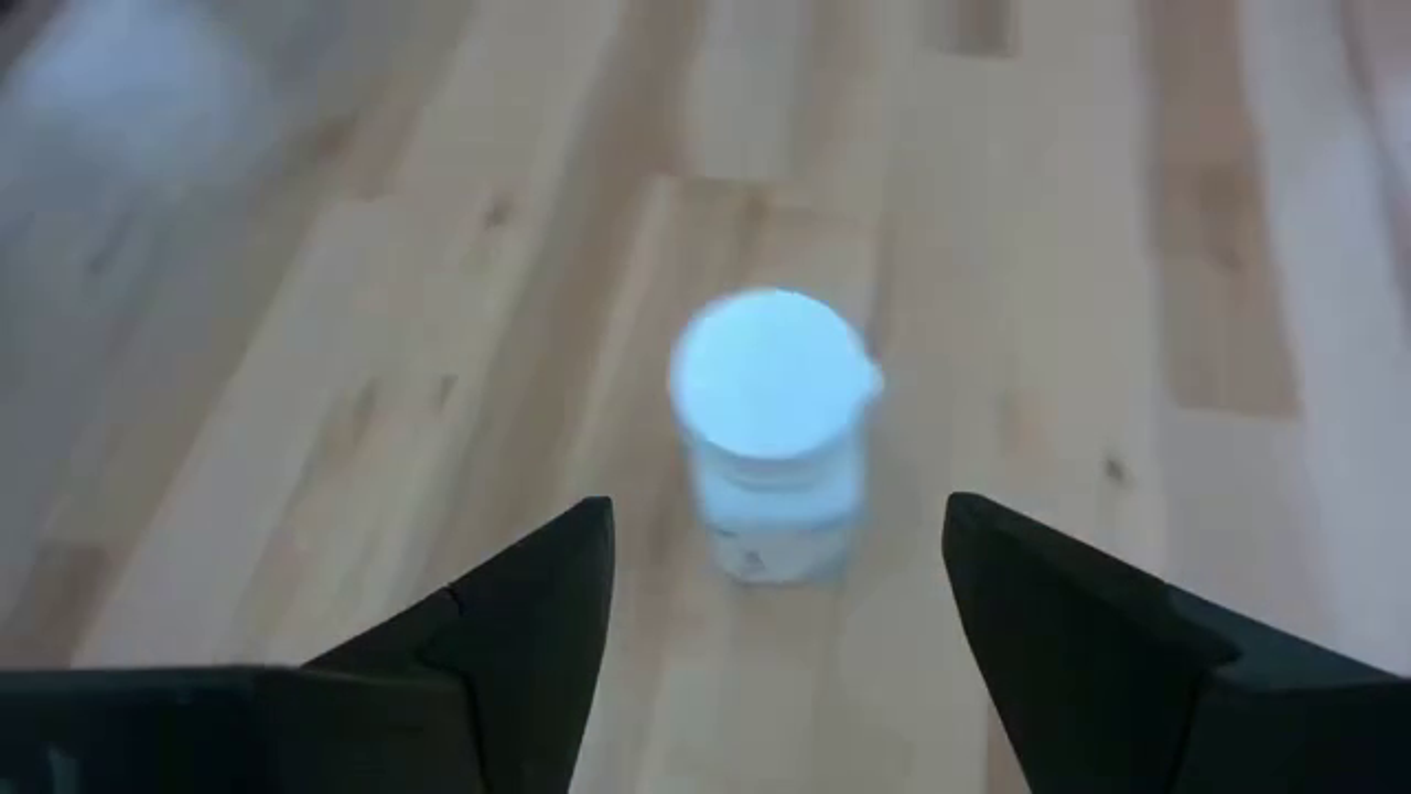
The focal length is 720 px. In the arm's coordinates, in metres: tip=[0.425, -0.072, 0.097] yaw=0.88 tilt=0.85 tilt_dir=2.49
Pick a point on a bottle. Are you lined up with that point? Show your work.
Bottle: pixel (768, 451)
Going straight down, the gripper lands at: (769, 648)
Error right in the image: about 0.000 m
Error up in the image: about 0.021 m
Image right, in the arm's axes = (cos(yaw), sin(yaw)) = (cos(0.88), sin(0.88)) = (0.637, 0.771)
Image up, in the arm's axes = (-sin(yaw), cos(yaw)) = (-0.771, 0.637)
Move = error right * image right + error up * image up = 0.000 * (0.637, 0.771) + 0.021 * (-0.771, 0.637) = (-0.016, 0.013) m
New position = tip + move = (0.425, -0.072) + (-0.016, 0.013) = (0.409, -0.059) m
Length of the move = sqrt((-0.016)^2 + 0.013^2) = 0.021 m
Lined up (within 0.02 m)? 0.021 >= 0.02, so no
